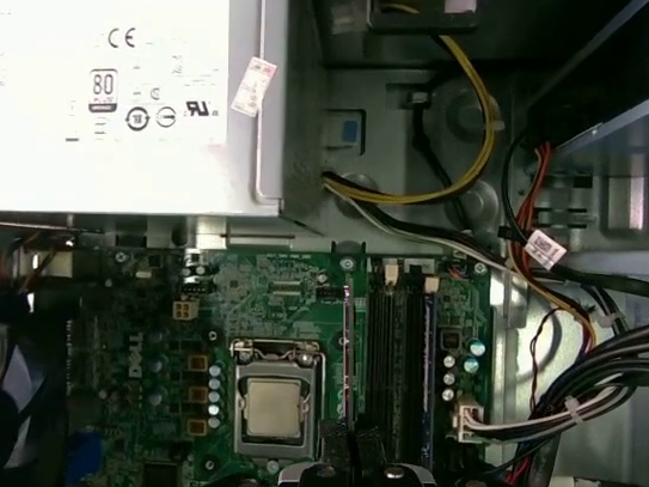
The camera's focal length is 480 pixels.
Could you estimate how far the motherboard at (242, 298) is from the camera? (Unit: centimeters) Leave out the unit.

27.0

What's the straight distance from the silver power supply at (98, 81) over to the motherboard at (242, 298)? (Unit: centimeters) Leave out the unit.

15.9

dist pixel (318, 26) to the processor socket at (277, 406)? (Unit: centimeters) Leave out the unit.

19.3

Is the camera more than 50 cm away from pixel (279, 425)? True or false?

false

